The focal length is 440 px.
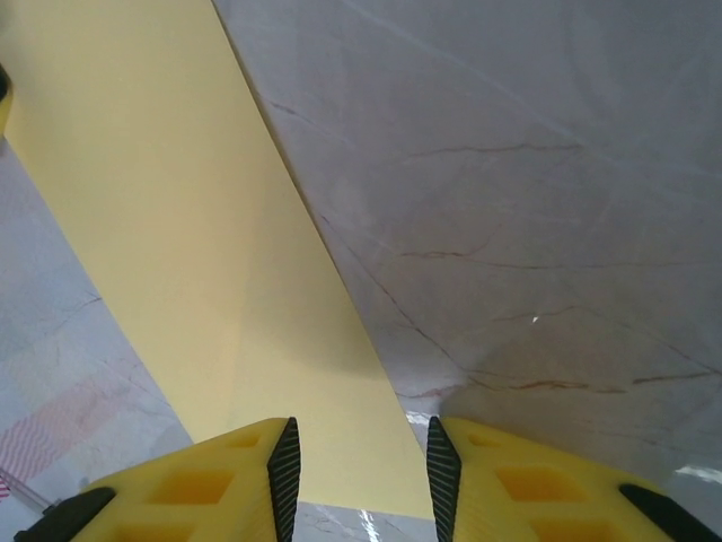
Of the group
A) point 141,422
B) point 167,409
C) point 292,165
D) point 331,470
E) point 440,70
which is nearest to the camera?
point 440,70

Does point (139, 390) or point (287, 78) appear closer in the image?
point (287, 78)

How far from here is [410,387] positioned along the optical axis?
0.306 feet

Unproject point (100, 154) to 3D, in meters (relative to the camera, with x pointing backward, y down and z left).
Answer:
(-0.113, -0.030, 0.065)

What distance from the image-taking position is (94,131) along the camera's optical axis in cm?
11.0

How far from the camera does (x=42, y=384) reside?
0.25 meters

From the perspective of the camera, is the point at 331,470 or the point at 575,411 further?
the point at 331,470

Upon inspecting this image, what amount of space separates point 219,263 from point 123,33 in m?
0.05

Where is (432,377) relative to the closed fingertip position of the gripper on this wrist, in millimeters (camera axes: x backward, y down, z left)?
(4, -14, -14)

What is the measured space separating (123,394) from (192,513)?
0.15 m

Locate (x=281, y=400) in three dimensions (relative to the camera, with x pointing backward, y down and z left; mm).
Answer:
(-123, 35, 21)

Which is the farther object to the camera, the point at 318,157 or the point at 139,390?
the point at 139,390

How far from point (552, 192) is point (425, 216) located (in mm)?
20

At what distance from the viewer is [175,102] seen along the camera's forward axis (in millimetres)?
90

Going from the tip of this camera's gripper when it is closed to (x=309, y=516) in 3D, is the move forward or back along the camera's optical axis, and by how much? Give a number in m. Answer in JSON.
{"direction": "forward", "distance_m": 0.056}

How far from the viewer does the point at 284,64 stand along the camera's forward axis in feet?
0.24

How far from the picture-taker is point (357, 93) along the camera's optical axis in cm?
6.8

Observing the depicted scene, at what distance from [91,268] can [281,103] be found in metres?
0.11

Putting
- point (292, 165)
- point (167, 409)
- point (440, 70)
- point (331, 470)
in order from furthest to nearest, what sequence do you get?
point (167, 409) → point (331, 470) → point (292, 165) → point (440, 70)

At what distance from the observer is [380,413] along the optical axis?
10.2cm

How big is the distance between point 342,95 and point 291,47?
0.01 meters

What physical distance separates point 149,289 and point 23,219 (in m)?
0.07

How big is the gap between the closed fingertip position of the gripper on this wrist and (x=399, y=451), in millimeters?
17

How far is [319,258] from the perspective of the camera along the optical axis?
89 millimetres

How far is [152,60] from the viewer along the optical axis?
0.09 meters

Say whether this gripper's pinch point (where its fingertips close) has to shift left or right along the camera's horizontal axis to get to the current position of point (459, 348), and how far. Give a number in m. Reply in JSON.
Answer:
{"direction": "right", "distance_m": 0.018}

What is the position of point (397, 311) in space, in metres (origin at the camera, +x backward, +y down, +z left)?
(-0.085, 0.007, -0.008)
